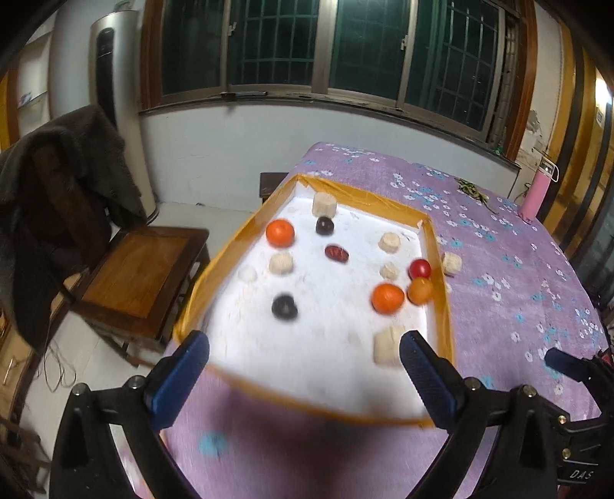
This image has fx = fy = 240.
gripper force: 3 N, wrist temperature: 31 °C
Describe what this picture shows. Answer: A robot's gripper reaches over a table with a purple floral cloth, where a shallow white tray with a yellow rim holds small round fruit-like items and pale blocks, with a chair and windows behind.
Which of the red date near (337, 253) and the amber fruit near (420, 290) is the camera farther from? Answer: The red date.
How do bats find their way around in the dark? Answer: Many bats make high-pitched calls and listen for the echoes.
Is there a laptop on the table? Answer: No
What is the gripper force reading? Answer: 3 N
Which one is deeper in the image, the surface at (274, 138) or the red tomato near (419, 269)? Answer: The surface at (274, 138).
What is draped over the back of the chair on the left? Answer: A dark grey cloth or garment
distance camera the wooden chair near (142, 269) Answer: 597 mm.
